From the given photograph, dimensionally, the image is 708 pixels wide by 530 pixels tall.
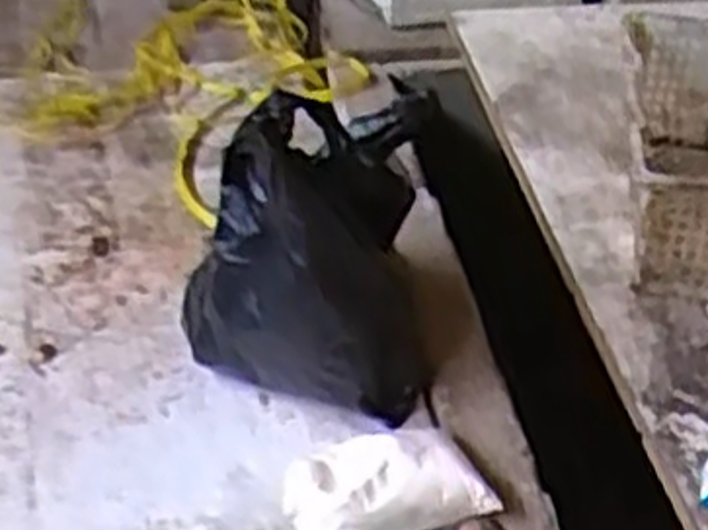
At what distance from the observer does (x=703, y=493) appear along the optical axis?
3.728ft

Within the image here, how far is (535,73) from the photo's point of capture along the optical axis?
174.3 centimetres

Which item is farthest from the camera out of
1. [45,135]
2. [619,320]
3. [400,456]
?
[45,135]

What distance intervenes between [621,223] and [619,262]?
55 mm

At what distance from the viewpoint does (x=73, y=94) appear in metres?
1.651

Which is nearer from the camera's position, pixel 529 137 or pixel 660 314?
pixel 660 314

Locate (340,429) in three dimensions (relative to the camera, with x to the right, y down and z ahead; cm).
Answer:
(-1.2, 15.0, 121.8)

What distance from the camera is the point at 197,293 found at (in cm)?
130.4

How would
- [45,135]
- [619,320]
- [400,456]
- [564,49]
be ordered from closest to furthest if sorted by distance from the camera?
[400,456]
[619,320]
[45,135]
[564,49]

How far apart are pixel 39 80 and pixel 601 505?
92.1 cm

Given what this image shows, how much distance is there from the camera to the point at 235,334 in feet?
3.965

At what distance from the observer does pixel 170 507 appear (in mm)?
1185

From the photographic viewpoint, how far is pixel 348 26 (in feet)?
6.375

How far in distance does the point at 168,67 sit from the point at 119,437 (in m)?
0.730

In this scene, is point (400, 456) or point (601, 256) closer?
point (400, 456)

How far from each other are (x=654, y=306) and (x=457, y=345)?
0.689ft

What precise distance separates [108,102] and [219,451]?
23.48 inches

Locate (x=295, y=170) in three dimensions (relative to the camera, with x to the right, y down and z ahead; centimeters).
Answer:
(-5.1, -8.3, 117.5)

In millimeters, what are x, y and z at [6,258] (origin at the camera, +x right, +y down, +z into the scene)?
(-355, -7, 1405)

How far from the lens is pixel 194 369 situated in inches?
50.98

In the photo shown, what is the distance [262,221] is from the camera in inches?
47.74

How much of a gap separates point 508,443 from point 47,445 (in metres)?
0.415

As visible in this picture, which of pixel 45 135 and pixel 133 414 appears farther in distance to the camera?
pixel 45 135
